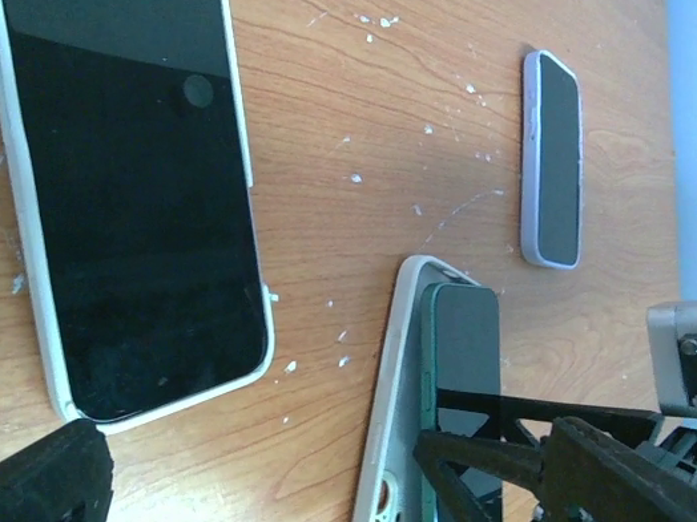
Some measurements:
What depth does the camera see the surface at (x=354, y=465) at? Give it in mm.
236 mm.
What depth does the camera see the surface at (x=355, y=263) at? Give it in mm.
241 mm.
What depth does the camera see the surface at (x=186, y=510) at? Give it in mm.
175 mm.
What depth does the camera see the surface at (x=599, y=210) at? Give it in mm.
475 mm.
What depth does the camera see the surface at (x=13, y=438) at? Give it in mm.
137 mm.
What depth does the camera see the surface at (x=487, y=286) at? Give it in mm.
327 mm.
